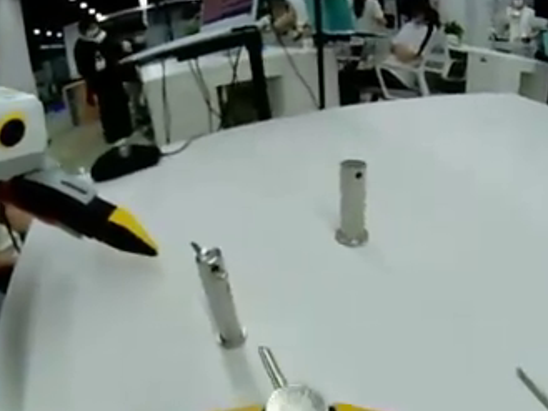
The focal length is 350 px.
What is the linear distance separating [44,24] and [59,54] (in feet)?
2.00

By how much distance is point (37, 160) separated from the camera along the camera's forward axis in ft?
0.76

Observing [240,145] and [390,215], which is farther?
[240,145]

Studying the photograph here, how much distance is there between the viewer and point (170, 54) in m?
0.58

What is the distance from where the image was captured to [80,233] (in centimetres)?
25.2

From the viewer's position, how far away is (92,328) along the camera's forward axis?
21.6 centimetres

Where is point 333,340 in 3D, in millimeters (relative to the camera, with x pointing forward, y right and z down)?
(191, 34, 77)

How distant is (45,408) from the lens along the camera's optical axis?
0.15m

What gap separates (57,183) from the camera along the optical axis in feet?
0.81

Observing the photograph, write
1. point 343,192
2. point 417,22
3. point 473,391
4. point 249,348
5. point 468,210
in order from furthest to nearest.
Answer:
point 417,22 > point 468,210 > point 343,192 > point 249,348 > point 473,391

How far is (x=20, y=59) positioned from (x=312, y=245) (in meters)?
4.81

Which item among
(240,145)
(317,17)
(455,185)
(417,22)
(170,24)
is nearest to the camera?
(455,185)

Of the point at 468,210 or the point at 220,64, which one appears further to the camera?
the point at 220,64

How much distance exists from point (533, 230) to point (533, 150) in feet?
0.86

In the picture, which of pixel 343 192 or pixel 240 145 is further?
pixel 240 145

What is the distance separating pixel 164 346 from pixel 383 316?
0.450ft

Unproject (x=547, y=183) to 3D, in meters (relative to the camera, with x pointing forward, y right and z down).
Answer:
(0.337, 0.330, -0.039)

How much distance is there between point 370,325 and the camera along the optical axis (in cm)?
19.7

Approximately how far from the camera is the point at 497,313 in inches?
7.37

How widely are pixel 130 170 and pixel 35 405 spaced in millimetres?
363

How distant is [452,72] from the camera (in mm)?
3120

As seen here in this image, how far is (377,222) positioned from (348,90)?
2216 millimetres

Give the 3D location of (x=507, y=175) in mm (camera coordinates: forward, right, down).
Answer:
(360, 279, -45)
